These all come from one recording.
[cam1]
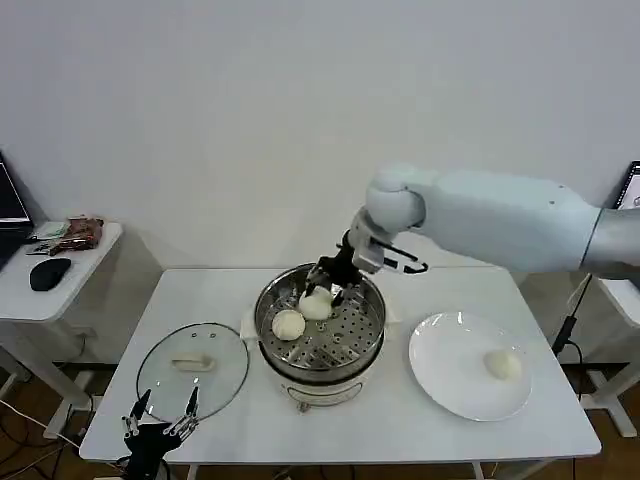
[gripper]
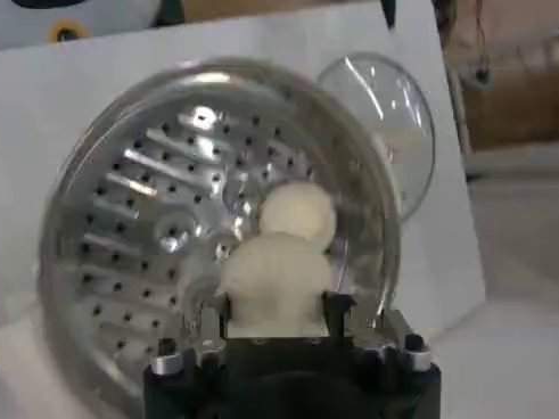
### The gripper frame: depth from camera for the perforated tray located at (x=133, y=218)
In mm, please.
302mm.

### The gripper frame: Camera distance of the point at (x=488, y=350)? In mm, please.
639mm.

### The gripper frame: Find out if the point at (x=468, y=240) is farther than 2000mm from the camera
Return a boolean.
False

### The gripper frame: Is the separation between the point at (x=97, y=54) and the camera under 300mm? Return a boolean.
False

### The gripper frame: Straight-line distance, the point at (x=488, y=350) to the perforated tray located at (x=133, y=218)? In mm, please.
627mm.

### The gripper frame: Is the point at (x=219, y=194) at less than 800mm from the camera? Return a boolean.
True

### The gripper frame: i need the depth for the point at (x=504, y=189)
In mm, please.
1410mm.

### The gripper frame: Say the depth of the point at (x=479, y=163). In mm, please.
1253mm.

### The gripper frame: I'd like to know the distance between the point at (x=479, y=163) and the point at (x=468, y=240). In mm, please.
638mm.

